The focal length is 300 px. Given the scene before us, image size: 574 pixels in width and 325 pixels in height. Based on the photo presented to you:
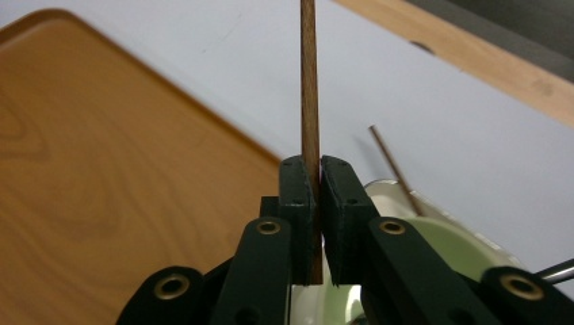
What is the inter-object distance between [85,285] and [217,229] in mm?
100

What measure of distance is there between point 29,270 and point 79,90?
16.8 centimetres

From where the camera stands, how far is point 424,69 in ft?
1.080

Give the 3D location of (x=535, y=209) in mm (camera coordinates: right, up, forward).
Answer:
(224, -42, 262)

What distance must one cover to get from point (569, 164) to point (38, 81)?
0.529 m

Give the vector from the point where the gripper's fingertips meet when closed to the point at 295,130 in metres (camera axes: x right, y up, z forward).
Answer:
(0.000, 0.037, 0.172)

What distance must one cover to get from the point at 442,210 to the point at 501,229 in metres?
0.066

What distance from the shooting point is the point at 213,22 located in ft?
1.126

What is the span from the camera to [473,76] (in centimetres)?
35.0

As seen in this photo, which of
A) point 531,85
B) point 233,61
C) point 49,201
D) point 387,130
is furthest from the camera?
point 531,85

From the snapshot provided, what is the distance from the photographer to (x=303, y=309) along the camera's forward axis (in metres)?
0.209

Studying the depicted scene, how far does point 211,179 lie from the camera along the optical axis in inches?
10.04

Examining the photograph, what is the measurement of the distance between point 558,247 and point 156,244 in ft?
1.094

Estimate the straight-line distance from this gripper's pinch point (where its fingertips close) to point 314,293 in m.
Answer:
0.135

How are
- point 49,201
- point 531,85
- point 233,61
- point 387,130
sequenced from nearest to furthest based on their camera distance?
1. point 49,201
2. point 387,130
3. point 233,61
4. point 531,85

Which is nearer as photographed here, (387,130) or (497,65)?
(387,130)

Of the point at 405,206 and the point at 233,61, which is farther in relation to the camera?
the point at 233,61

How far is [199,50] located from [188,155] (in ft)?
0.428

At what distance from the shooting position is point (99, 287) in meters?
0.212

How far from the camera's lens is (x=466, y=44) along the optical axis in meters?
0.377

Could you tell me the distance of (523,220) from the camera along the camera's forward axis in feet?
0.845

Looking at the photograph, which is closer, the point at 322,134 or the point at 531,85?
the point at 322,134

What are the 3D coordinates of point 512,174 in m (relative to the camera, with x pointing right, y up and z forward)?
(0.215, -0.011, 0.277)

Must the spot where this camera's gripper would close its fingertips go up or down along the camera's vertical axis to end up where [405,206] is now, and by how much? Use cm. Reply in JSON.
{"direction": "down", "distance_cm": 3.1}

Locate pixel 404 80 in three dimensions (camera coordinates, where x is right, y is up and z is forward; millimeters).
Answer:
(129, 89, 320)

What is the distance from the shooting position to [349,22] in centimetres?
35.6

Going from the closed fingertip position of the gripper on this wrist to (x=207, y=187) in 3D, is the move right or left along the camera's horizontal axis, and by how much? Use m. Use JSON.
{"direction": "left", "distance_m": 0.076}
